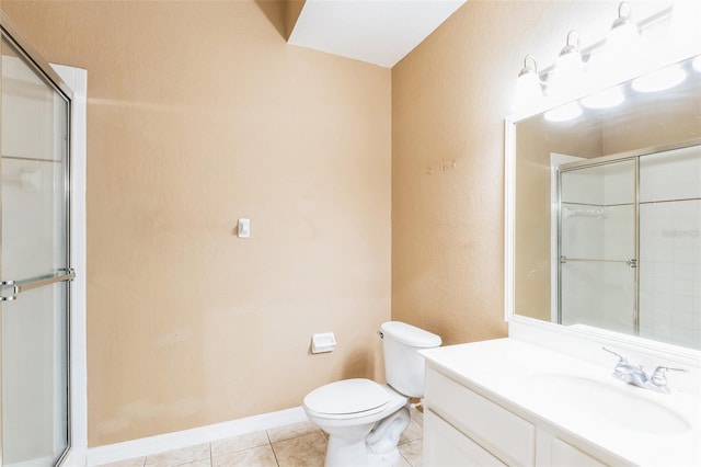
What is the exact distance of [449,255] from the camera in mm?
1871

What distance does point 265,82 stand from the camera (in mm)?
2121

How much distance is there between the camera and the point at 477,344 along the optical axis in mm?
1413

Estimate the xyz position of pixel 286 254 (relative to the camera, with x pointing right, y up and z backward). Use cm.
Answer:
(-41, -14, -217)

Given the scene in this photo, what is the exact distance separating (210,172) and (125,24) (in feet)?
2.86

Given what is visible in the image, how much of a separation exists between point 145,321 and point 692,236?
2.32m

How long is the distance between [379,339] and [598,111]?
72.2 inches

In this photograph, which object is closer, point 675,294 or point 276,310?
point 675,294

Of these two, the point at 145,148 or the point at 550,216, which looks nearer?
the point at 550,216

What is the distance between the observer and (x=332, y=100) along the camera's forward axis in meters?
2.30

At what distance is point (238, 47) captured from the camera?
2.06 metres

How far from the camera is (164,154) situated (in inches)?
74.5

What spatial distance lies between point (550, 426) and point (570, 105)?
1.14 m

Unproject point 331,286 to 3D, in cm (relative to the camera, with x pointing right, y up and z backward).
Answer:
(-13, -36, -229)

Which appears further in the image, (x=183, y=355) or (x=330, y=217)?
(x=330, y=217)

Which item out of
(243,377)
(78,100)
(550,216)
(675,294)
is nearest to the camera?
(675,294)

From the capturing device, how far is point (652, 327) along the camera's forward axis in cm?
105

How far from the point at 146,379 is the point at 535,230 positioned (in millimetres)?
2102

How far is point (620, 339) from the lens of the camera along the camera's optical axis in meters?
1.12

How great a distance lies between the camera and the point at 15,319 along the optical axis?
133 cm

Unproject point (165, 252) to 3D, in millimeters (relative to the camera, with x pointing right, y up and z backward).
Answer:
(-1027, -107, -1897)

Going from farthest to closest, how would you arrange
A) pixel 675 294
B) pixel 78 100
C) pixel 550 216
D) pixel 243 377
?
pixel 243 377 > pixel 78 100 > pixel 550 216 > pixel 675 294

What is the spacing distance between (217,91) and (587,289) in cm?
210
